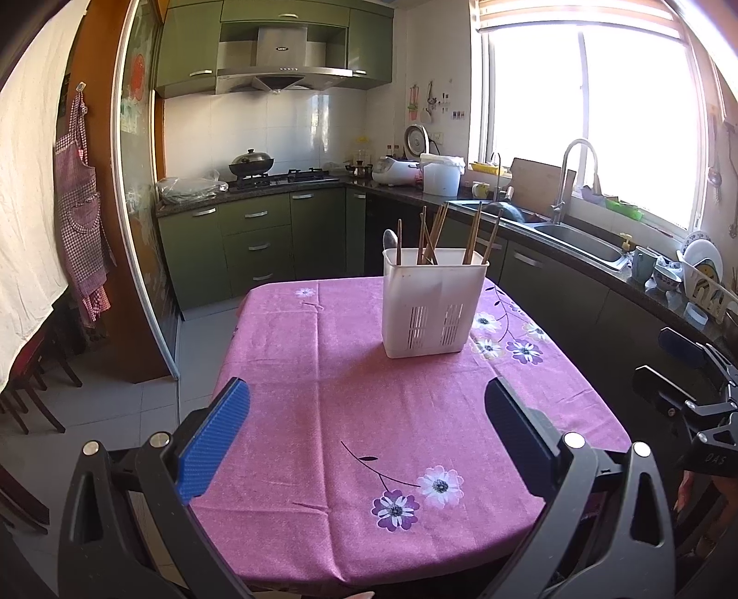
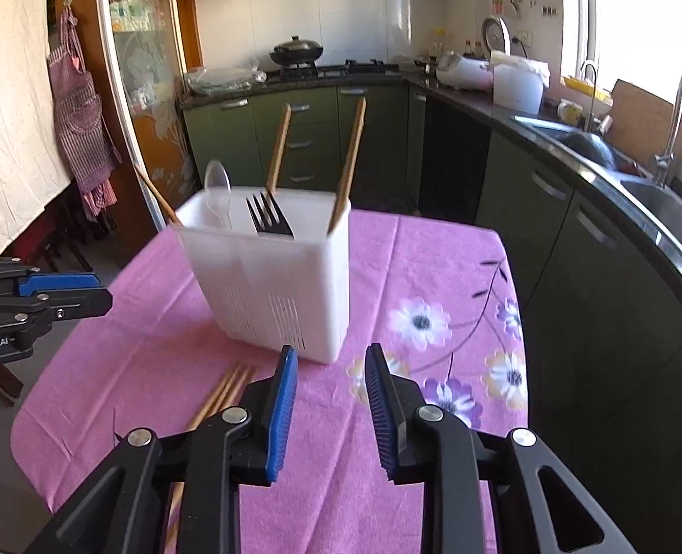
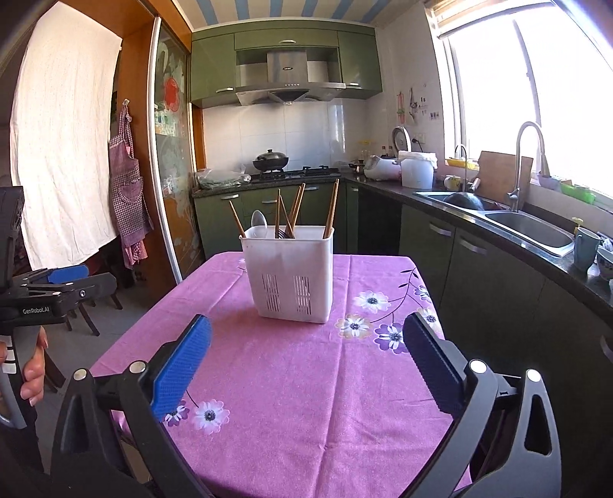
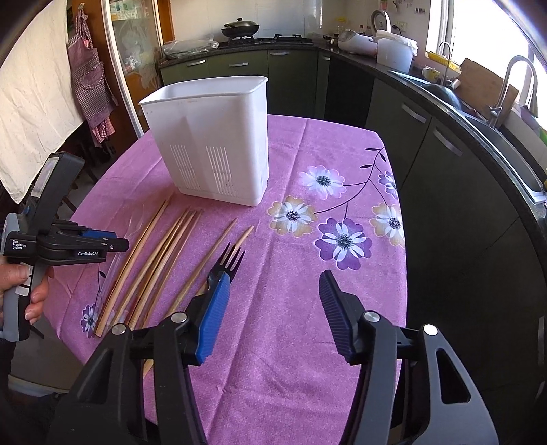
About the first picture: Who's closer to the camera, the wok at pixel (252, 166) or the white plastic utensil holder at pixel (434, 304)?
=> The white plastic utensil holder
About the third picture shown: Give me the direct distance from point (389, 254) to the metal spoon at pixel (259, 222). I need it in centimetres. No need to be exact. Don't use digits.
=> One hundred seven centimetres
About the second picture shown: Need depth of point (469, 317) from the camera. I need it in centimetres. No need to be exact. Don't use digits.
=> Thirty-four centimetres
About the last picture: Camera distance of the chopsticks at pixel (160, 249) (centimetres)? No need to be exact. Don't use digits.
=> Twenty-four centimetres
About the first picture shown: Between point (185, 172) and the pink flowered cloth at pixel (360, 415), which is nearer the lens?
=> The pink flowered cloth at pixel (360, 415)
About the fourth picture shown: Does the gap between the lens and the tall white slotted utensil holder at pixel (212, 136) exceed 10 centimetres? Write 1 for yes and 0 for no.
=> 1
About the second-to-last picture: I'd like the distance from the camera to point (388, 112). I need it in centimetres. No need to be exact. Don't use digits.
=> One hundred eighty centimetres
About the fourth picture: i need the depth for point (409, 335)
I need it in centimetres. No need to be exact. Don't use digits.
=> Seven centimetres
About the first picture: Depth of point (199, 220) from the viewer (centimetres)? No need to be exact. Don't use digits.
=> One hundred forty-six centimetres
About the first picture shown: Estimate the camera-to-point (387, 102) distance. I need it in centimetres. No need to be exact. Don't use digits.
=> One hundred eighty-nine centimetres
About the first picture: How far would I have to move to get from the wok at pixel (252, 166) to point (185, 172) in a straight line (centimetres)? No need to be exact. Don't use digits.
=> Sixty-one centimetres
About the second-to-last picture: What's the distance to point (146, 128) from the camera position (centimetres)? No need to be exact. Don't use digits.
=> One hundred one centimetres
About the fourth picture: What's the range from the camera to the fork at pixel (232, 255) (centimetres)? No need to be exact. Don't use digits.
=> Twenty-four centimetres
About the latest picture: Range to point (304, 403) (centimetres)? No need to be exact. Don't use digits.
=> Fourteen centimetres
